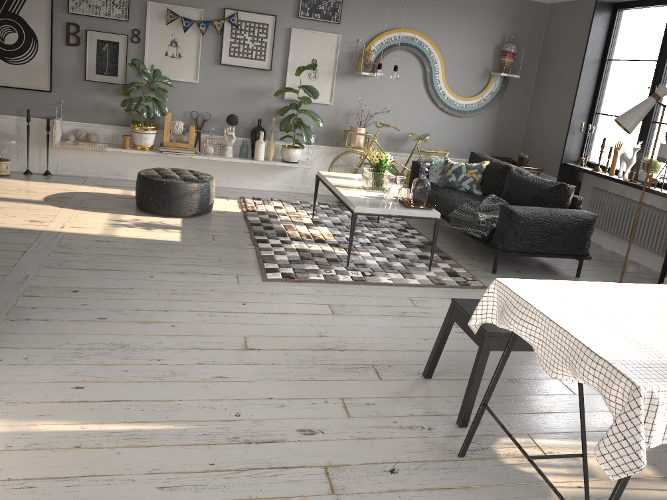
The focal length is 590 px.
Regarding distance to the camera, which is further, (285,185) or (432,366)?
(285,185)

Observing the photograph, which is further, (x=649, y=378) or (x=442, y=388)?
(x=442, y=388)

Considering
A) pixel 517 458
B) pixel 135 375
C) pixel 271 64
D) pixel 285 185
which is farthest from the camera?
pixel 285 185

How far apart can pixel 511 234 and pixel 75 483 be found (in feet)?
12.3

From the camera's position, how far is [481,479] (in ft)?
7.91

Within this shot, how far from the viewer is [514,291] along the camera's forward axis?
7.26 feet

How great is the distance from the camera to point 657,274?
18.4ft

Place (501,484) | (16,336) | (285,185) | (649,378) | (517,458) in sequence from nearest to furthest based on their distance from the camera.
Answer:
1. (649,378)
2. (501,484)
3. (517,458)
4. (16,336)
5. (285,185)

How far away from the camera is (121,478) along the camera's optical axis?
2.16 m

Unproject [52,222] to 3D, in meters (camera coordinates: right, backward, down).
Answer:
(-2.30, -4.81, -0.23)

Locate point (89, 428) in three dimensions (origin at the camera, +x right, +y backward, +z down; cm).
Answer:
(-97, -239, 71)

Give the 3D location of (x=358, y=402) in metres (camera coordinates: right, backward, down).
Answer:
(0.12, -2.83, 0.71)

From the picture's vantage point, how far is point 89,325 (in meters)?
3.22

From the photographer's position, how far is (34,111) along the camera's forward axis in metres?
6.20

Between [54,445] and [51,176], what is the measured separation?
188 inches

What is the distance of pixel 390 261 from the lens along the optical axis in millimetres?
4917

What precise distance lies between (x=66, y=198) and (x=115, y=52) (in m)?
1.75

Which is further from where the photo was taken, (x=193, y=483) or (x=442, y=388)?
(x=442, y=388)

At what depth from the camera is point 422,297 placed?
4.24 metres

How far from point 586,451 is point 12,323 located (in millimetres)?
2794

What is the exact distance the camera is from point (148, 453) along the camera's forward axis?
2301 millimetres

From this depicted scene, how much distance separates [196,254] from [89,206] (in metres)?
1.53

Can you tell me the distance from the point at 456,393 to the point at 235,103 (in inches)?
184
